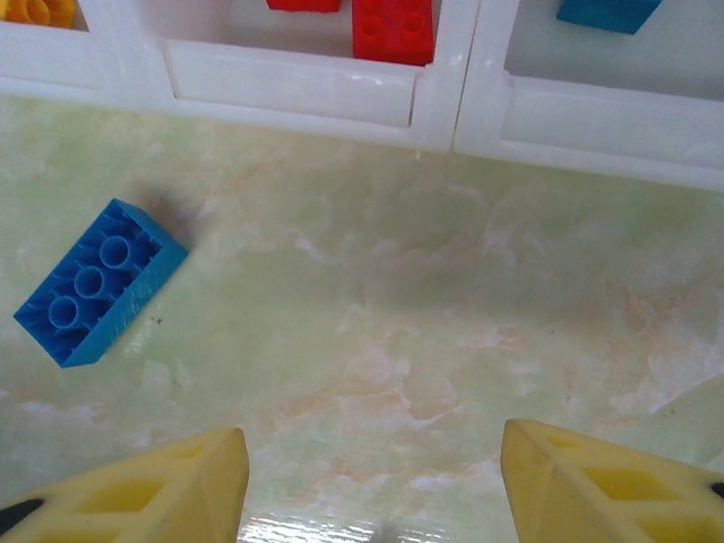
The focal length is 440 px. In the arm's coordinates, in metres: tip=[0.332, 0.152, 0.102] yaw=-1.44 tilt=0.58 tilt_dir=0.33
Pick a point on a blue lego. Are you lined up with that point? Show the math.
Blue lego: pixel (125, 257)
Spot straight below the gripper: (400, 388)
Offset right in the image ≈ -0.111 m
Offset up in the image ≈ 0.057 m
Image right, in the arm's axes = (cos(yaw), sin(yaw)) = (cos(-1.44), sin(-1.44)) = (0.130, -0.991)
Image up, in the arm's axes = (-sin(yaw), cos(yaw)) = (0.991, 0.130)
Move = offset right × image right + offset up × image up = -0.111 × (0.130, -0.991) + 0.057 × (0.991, 0.130) = (0.042, 0.117) m
Goal = tip + move = (0.332, 0.152) + (0.042, 0.117) = (0.374, 0.269) m
Length of the move = √(0.042² + 0.117²) = 0.124 m
Lined up (within 0.02 m)? 0.124 ≥ 0.02, so no
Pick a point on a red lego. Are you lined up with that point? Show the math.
Red lego: pixel (390, 28)
Spot straight below the gripper: (400, 388)
Offset right in the image ≈ 0.003 m
Offset up in the image ≈ 0.141 m
Image right, in the arm's axes = (cos(yaw), sin(yaw)) = (cos(-1.44), sin(-1.44)) = (0.130, -0.991)
Image up, in the arm's axes = (-sin(yaw), cos(yaw)) = (0.991, 0.130)
Move = offset right × image right + offset up × image up = 0.003 × (0.130, -0.991) + 0.141 × (0.991, 0.130) = (0.140, 0.015) m
Goal = tip + move = (0.332, 0.152) + (0.140, 0.015) = (0.472, 0.167) m
Length of the move = √(0.140² + 0.015²) = 0.141 m
Lined up (within 0.02 m)? 0.141 ≥ 0.02, so no
